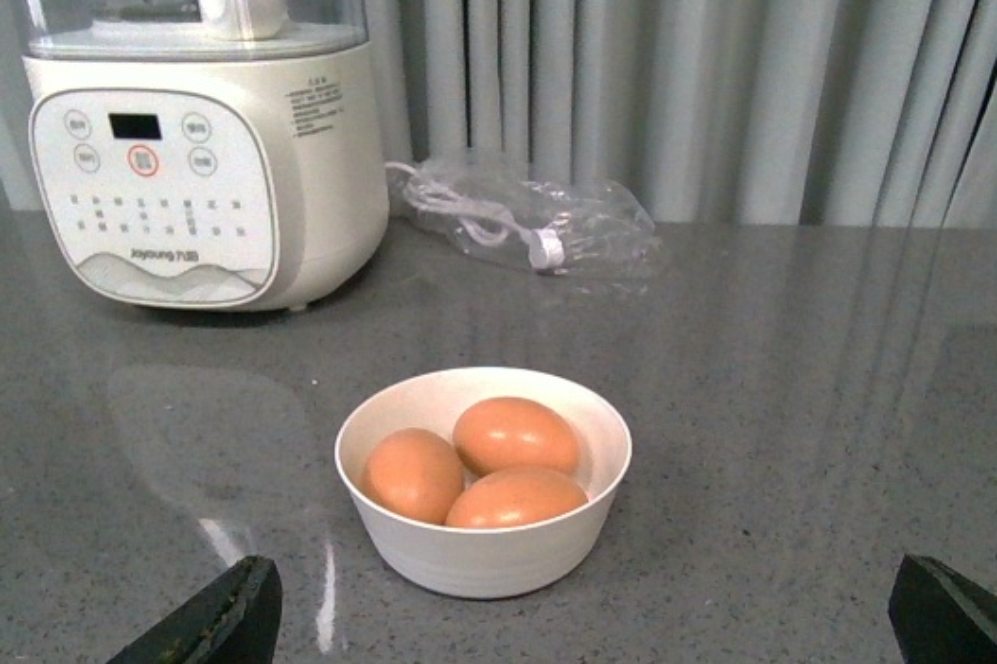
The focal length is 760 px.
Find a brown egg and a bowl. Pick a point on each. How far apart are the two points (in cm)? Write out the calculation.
Brown egg: pixel (519, 494), depth ≈ 27.6 cm
Bowl: pixel (453, 560), depth ≈ 26.7 cm
Gap in the image plane ≈ 3.2 cm
Depth gap = 27.6 − 26.7 = 0.9 cm
Straight-line distance = √(gap in the image plane² + depth gap²) = √(3.2² + 0.9²) = 3.3 cm
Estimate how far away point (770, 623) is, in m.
0.280
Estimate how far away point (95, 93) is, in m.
0.421
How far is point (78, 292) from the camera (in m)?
0.562
